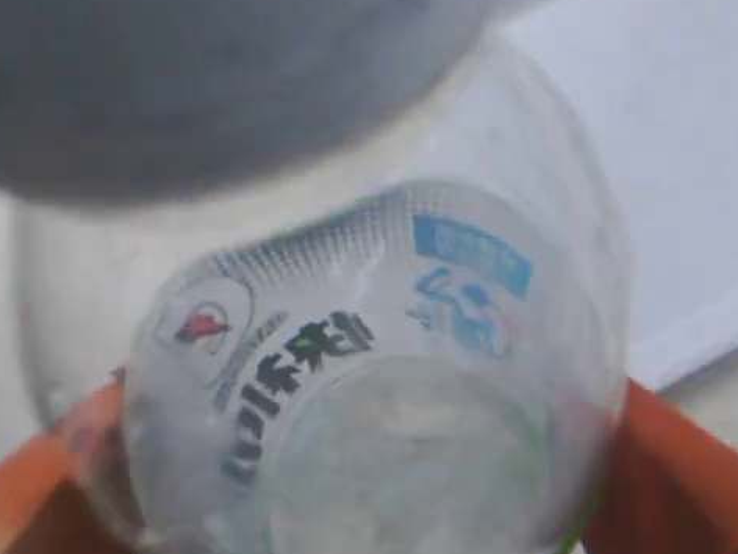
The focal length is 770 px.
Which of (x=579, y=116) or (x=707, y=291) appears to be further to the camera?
(x=579, y=116)

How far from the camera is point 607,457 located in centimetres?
10.6

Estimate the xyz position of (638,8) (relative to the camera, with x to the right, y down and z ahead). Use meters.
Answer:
(0.135, -0.135, 0.384)

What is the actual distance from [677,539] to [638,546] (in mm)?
12

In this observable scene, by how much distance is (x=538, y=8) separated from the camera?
38.5 centimetres

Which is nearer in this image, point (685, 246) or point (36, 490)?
point (36, 490)

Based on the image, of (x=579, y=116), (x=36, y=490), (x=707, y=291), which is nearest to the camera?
(x=36, y=490)

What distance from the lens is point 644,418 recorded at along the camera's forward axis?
9.8 centimetres

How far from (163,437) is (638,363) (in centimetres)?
23.4

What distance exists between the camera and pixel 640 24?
0.38 meters

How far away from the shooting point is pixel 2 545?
76 mm

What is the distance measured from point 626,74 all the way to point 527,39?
0.05 meters

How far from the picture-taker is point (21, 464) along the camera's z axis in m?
0.09

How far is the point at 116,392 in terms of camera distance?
10.9 centimetres

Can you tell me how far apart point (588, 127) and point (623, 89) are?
1.06 inches

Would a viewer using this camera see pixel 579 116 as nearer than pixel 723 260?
No

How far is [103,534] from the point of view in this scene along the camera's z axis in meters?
0.10

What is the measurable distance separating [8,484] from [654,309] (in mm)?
278

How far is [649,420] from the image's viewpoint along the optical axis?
0.320ft

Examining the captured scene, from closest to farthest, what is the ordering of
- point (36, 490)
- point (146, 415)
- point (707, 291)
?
point (36, 490), point (146, 415), point (707, 291)

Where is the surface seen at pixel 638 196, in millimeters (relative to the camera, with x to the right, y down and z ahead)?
(118, -36, 340)

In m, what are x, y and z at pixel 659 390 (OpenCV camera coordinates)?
(0.110, 0.043, 0.301)
